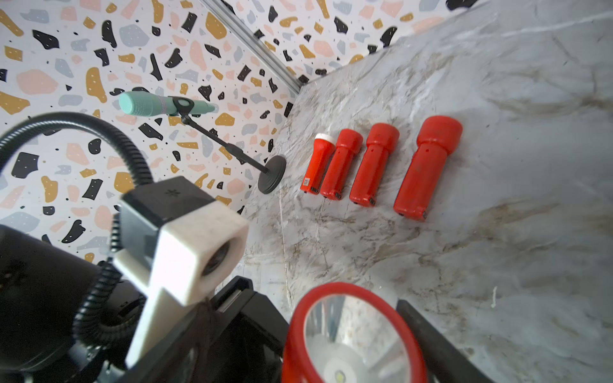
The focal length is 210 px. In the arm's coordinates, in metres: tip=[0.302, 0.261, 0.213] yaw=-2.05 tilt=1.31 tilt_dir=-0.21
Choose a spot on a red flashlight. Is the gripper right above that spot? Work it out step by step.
Red flashlight: pixel (439, 134)
Spot straight below the gripper: (454, 359)
Gap right in the picture ≈ 0.083 m (measured in the arm's xy plane; from this camera angle, the point appears left of the landing spot)
Gap up in the picture ≈ 0.194 m
Picture right, in the arm's axes = (cos(yaw), sin(yaw)) = (cos(-2.05), sin(-2.05)) = (-0.461, -0.887)
Picture up, in the arm's axes = (-sin(yaw), cos(yaw)) = (0.887, -0.461)
Move = gap right × picture right + gap up × picture up = 0.083 × (-0.461, -0.887) + 0.194 × (0.887, -0.461) = (0.134, -0.163) m
Goal = tip + move = (0.302, 0.261) + (0.134, -0.163) = (0.436, 0.098) m
Length of the move = √(0.134² + (-0.163)²) = 0.211 m
Lined up (within 0.02 m)? 0.211 ≥ 0.02, so no
